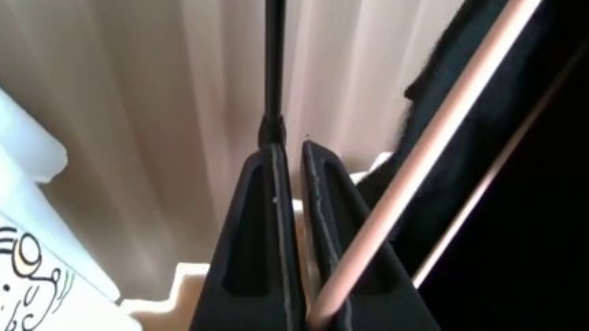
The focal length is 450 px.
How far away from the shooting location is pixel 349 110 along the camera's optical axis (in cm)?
117.5

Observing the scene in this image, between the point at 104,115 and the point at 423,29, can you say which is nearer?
the point at 104,115

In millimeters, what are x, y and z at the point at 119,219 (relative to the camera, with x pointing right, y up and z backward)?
(-364, -113, -905)

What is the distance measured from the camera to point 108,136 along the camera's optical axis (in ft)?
2.501

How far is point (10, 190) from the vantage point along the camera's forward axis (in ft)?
1.636

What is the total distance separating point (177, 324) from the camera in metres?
1.220

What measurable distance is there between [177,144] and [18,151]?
367mm

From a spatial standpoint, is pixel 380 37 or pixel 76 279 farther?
pixel 380 37

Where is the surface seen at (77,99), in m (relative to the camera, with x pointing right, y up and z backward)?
(-0.335, 0.103, -0.669)

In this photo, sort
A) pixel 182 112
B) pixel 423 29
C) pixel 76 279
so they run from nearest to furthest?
pixel 76 279 < pixel 182 112 < pixel 423 29

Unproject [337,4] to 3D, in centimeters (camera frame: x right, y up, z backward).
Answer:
(8.2, 31.0, -88.3)

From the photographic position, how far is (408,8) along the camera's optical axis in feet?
3.283

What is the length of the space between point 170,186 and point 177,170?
4.9 cm

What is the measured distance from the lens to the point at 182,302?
1254mm

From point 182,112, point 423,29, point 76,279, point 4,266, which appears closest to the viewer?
point 4,266

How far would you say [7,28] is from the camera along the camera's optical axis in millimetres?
534

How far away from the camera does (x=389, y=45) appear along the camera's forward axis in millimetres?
1060

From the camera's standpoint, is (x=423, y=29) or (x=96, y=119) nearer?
(x=96, y=119)

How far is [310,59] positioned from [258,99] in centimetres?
13.8

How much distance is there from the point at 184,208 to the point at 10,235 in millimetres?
564

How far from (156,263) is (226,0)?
2.253 ft

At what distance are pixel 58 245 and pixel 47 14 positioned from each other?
0.313 m

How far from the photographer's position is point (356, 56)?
3.374 ft
